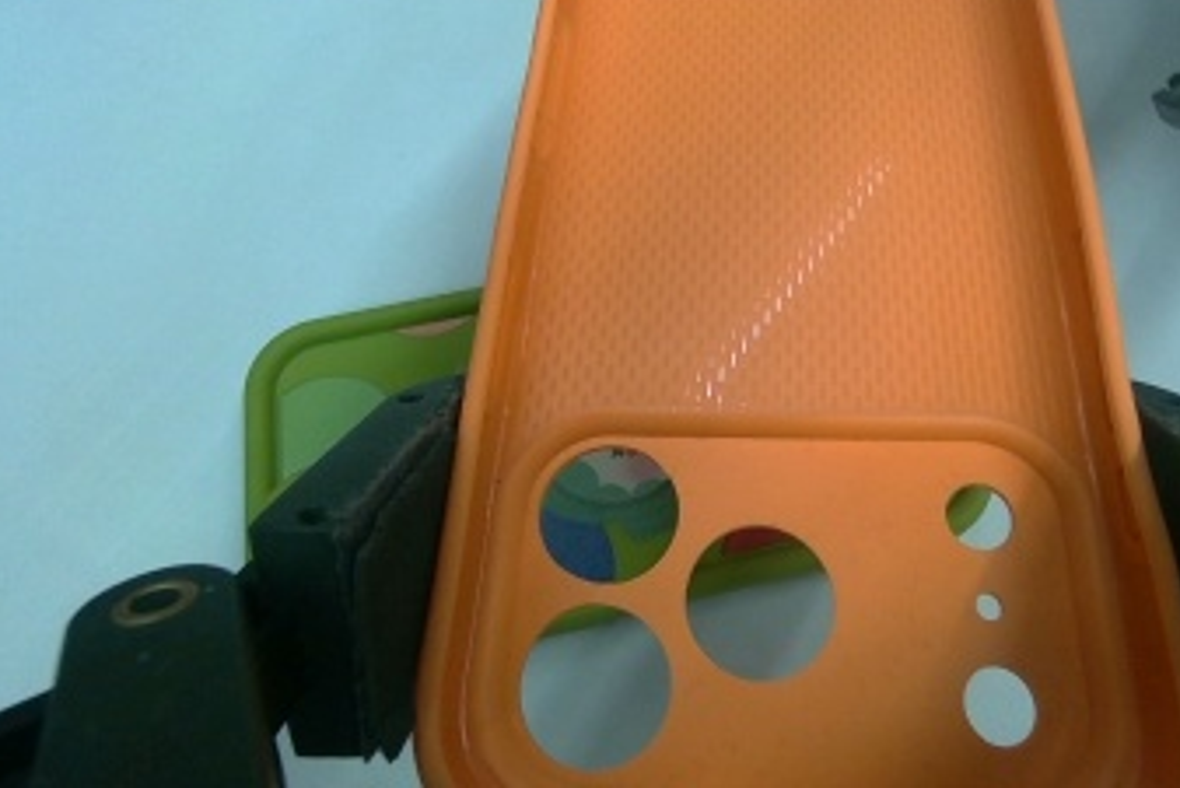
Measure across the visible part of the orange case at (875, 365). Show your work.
True size ≈ 6.8 cm
Edges: (476, 364), (1127, 367)
Apparent size = √((1127 - 476)² + (367 - 364)²) = 651 px
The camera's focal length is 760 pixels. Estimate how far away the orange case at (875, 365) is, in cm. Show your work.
Distance from the camera = focal length × true size / apparent size = 760 × 6.8 / 651 = 7.9 cm
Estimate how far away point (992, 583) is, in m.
0.075
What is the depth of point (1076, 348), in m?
0.083
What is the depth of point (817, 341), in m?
0.086
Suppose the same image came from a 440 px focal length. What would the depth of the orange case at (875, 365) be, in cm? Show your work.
Distance from the camera = focal length × true size / apparent size = 440 × 6.8 / 651 = 4.6 cm
